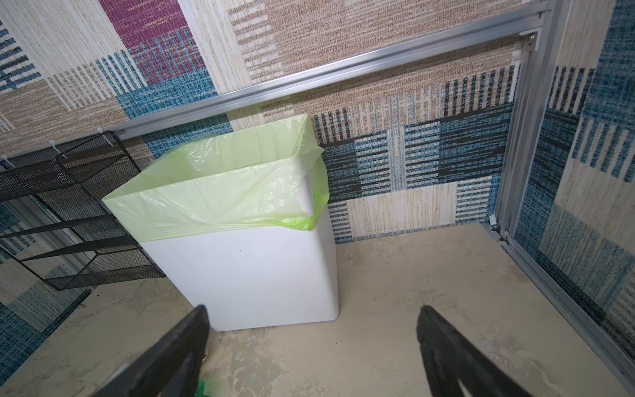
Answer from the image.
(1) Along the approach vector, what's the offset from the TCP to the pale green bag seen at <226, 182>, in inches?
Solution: 7.5
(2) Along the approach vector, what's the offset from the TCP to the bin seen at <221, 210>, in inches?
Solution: 7.7
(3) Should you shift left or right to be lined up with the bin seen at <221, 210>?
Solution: left
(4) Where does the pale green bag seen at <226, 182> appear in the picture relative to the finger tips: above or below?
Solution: above
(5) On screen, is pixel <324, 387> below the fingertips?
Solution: yes
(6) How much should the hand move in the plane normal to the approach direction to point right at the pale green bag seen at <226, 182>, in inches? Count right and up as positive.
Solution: [-4.1, -0.9]
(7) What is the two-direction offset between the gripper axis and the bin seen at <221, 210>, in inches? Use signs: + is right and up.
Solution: [-4.7, -2.4]
